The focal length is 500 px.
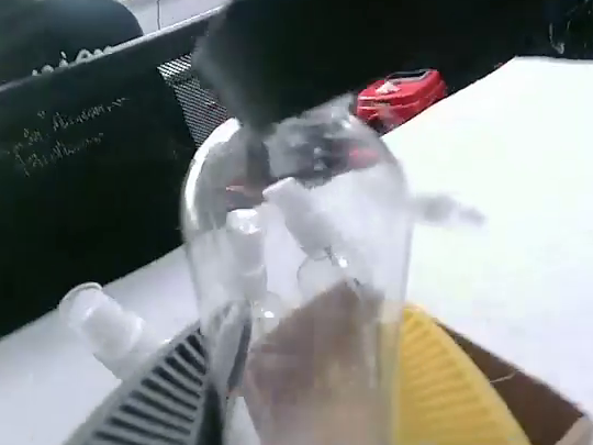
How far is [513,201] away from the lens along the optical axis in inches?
14.90

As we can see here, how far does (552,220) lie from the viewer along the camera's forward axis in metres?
0.355

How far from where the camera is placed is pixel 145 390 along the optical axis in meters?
0.111

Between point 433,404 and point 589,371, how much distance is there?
7.81 inches

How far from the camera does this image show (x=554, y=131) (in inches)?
17.76

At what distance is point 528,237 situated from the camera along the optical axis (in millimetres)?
346

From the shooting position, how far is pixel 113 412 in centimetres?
10.4

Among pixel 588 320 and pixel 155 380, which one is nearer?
pixel 155 380

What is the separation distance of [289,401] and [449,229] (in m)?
0.275

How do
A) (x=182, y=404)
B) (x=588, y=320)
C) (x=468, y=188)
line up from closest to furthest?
1. (x=182, y=404)
2. (x=588, y=320)
3. (x=468, y=188)

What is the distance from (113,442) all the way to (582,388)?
245 millimetres

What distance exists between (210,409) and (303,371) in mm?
23

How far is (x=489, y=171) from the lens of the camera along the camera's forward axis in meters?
0.414

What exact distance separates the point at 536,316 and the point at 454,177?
15.3 cm

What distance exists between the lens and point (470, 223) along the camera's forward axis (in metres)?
0.367

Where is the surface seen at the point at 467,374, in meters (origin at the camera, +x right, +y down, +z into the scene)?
(0.040, 0.036, 0.120)

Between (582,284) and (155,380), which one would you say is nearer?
(155,380)

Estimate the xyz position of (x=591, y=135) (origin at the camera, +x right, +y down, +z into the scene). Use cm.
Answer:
(25.6, -7.6, 43.6)

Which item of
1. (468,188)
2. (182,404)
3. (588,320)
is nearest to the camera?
(182,404)

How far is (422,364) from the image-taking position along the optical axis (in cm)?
12.6

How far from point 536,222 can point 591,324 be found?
0.090 meters

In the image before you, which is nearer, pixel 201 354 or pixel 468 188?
pixel 201 354

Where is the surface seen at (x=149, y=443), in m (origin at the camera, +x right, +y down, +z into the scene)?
(-0.029, 0.044, 0.100)
